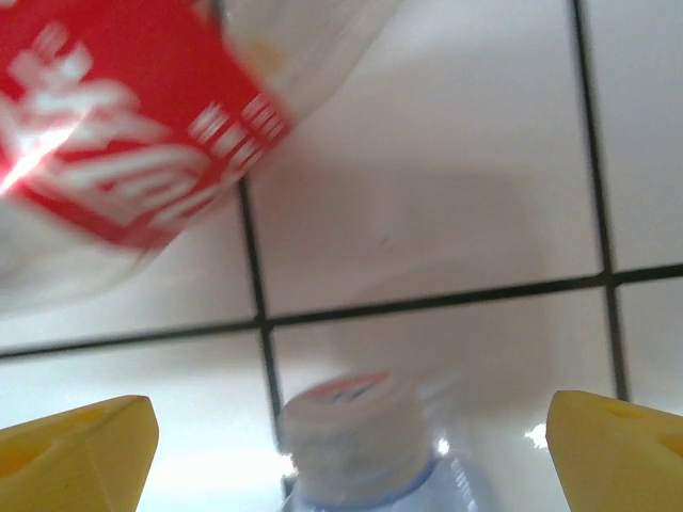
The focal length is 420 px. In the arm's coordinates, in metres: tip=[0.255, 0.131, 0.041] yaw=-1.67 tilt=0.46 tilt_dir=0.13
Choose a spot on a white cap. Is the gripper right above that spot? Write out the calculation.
White cap: at (356, 434)
Going straight down, the gripper lands at: (361, 374)
Gap right in the picture ≈ -0.001 m
Gap up in the picture ≈ -0.018 m
Picture right, in the arm's axes = (cos(yaw), sin(yaw)) = (cos(-1.67), sin(-1.67)) = (-0.099, -0.995)
Picture up, in the arm's axes = (-sin(yaw), cos(yaw)) = (0.995, -0.099)
Move = gap right × picture right + gap up × picture up = -0.001 × (-0.099, -0.995) + (-0.018) × (0.995, -0.099) = (-0.018, 0.003) m
Goal = tip + move = (0.255, 0.131) + (-0.018, 0.003) = (0.237, 0.134) m
Length of the move = √((-0.018)² + 0.003²) = 0.018 m
Lined up (within 0.02 m)? 0.018 < 0.02, so yes
